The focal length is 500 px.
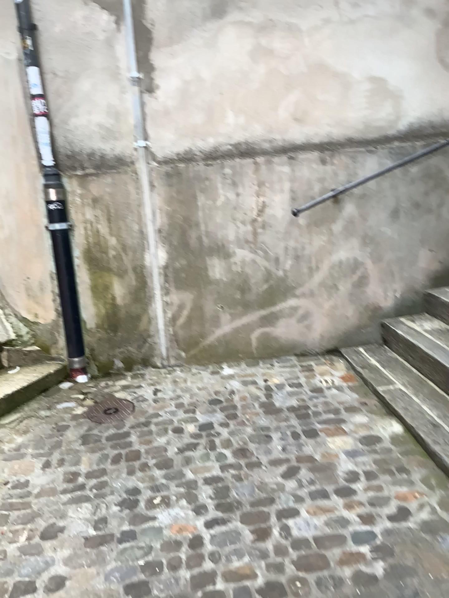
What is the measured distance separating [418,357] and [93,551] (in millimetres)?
1941

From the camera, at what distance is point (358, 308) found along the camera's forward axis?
3.30m

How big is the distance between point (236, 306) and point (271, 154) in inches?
38.7

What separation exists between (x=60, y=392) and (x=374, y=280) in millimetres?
2094

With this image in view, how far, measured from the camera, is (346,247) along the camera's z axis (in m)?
3.22

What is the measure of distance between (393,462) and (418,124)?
212 cm

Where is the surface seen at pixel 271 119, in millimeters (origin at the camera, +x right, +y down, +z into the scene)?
(297, -1078, 3096)

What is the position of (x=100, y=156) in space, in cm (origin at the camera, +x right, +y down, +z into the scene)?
(-75, -83, 305)

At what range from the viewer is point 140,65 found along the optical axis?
298 cm

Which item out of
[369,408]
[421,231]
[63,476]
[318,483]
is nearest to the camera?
[318,483]

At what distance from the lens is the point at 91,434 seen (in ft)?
8.18

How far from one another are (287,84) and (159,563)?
267 centimetres

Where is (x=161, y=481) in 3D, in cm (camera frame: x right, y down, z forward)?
(-27, 81, 213)

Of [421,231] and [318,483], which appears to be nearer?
[318,483]

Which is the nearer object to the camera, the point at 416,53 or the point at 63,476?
the point at 63,476

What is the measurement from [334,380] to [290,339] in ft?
1.68

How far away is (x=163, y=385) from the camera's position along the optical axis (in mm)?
2973

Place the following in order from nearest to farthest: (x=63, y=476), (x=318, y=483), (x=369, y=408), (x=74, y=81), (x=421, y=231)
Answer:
(x=318, y=483), (x=63, y=476), (x=369, y=408), (x=74, y=81), (x=421, y=231)

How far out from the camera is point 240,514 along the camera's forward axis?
1.92 metres

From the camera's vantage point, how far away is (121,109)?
302cm

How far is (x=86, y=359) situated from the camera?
3.19 meters

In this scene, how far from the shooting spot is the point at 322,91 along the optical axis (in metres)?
3.09

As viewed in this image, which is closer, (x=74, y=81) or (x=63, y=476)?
(x=63, y=476)
